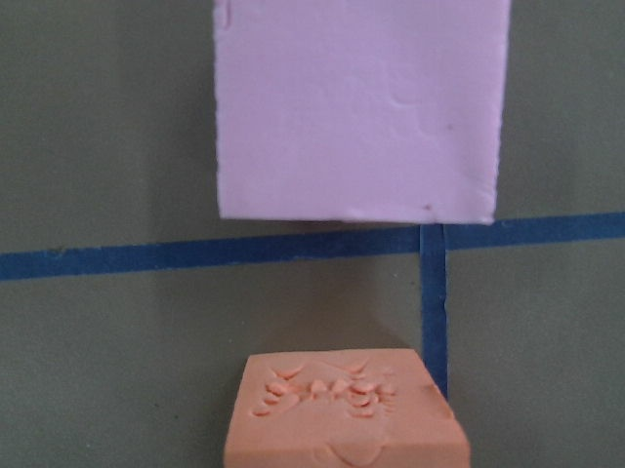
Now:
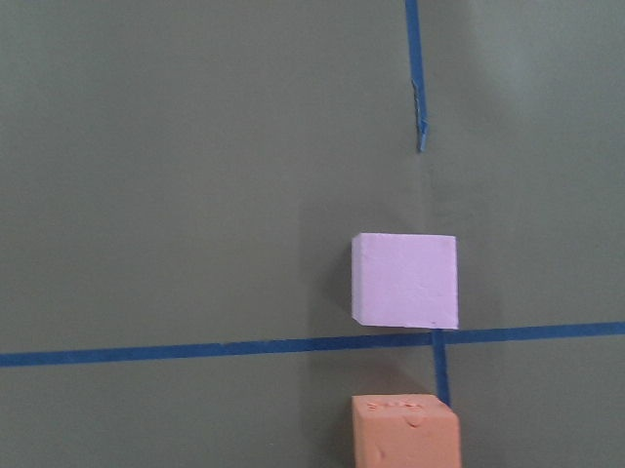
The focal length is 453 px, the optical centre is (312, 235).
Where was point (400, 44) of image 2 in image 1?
out of view
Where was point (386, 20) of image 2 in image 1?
out of view
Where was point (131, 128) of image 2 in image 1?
out of view
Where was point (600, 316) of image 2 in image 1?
out of view
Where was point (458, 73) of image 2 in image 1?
out of view
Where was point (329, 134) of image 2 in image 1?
out of view
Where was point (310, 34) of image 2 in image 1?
out of view
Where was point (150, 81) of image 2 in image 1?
out of view
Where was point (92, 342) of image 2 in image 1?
out of view
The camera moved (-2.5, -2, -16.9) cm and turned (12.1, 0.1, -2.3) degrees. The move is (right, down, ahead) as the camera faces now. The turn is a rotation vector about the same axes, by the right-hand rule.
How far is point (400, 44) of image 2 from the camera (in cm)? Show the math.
Same point in image 1: out of view, so can't triangulate
Depth by eye ≈ 33.7 cm
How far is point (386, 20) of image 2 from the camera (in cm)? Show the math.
Same point in image 1: out of view, so can't triangulate
Depth by eye ≈ 33.8 cm
